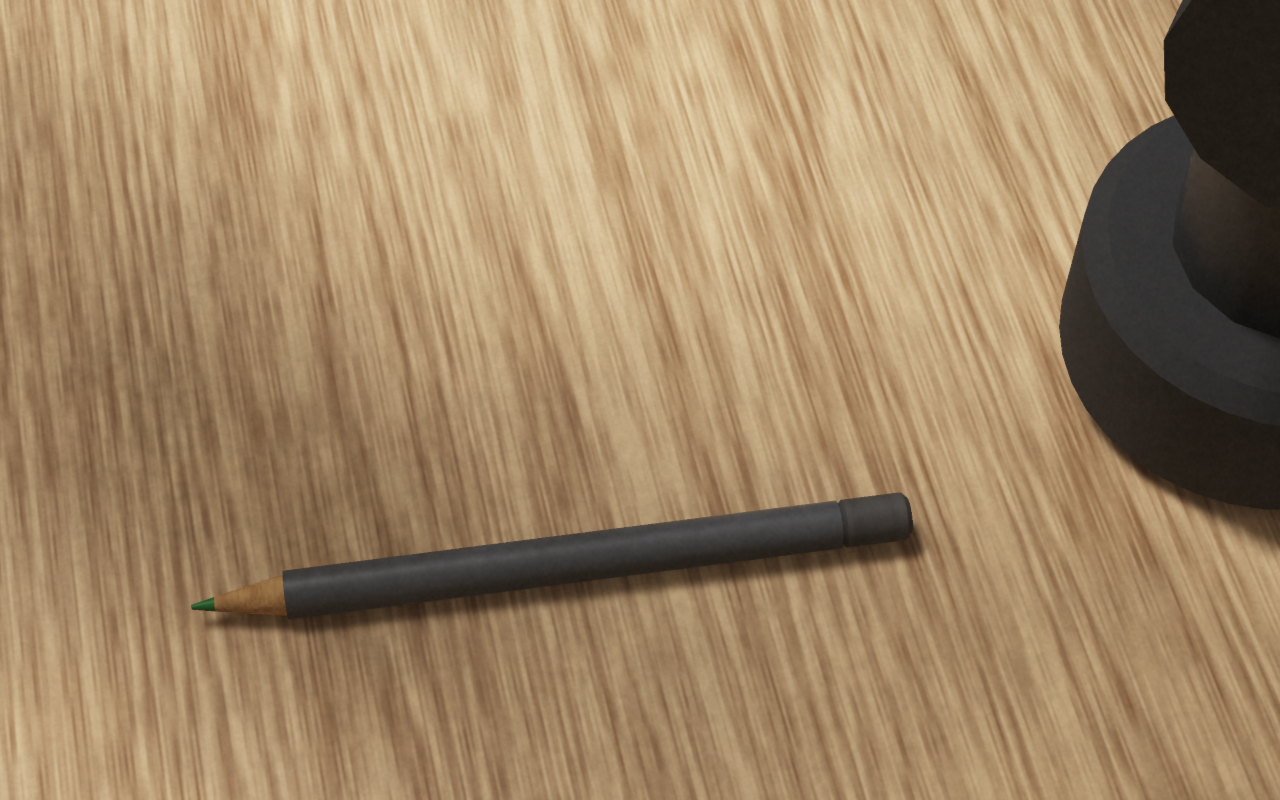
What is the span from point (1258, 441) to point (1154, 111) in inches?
3.92

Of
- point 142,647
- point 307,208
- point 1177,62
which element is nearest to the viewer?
point 1177,62

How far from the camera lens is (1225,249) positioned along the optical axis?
40.0cm

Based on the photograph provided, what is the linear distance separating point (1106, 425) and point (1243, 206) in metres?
0.058

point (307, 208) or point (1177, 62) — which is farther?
point (307, 208)

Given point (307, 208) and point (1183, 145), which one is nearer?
point (1183, 145)

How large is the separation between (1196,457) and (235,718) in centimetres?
17.5

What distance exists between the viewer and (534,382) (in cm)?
44.4

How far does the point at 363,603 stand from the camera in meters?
0.412

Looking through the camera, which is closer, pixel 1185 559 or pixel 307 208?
pixel 1185 559

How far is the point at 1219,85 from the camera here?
354 mm

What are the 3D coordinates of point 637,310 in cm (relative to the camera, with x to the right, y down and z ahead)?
(0.0, -1.7, 45.4)

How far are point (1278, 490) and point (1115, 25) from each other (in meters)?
0.122

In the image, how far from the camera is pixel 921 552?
1.393 ft

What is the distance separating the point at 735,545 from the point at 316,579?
2.91 inches

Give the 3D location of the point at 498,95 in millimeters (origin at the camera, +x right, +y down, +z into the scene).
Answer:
(-29, -63, 483)

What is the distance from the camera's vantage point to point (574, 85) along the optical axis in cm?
48.5

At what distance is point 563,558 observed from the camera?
1.358 feet

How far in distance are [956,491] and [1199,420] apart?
47 mm

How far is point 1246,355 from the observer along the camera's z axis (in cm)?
40.6

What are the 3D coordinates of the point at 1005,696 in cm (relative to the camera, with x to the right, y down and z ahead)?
(6.4, 5.2, 40.9)

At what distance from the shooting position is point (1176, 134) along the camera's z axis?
0.433 meters

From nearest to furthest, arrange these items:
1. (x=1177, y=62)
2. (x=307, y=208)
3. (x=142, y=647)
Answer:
(x=1177, y=62) < (x=142, y=647) < (x=307, y=208)
